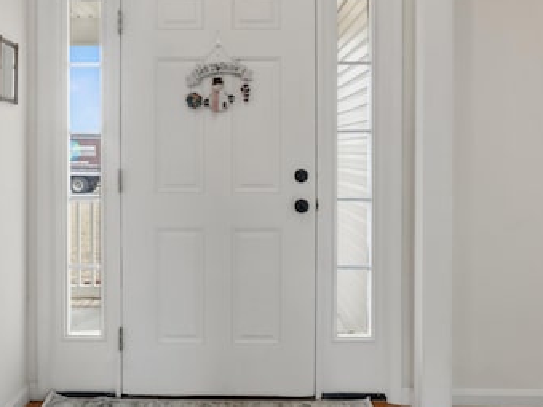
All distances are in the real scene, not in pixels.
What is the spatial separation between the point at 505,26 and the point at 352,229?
121 centimetres

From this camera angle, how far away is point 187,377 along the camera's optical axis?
9.05ft

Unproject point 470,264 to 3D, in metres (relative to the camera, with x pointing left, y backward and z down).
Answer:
(-0.94, -2.79, 0.28)

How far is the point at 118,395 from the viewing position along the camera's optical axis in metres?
2.72

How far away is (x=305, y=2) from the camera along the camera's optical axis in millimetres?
2633

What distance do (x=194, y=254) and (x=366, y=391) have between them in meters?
1.06

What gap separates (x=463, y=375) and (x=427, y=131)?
1.19 metres

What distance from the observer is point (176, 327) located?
2737mm

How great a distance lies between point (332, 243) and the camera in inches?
109

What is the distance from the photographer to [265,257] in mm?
2740

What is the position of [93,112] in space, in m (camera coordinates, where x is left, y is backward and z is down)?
(0.88, -2.65, -0.45)

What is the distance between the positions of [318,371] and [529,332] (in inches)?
39.9

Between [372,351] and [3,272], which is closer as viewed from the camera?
[3,272]

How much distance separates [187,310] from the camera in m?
2.74

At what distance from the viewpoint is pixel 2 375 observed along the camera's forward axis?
2378 mm

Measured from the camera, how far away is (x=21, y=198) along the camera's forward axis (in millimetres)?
2526

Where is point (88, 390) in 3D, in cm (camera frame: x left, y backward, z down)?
(89, -273, 90)

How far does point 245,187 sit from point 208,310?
0.62 metres

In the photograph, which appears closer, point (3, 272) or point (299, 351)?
point (3, 272)

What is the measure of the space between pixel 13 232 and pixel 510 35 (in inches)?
97.7
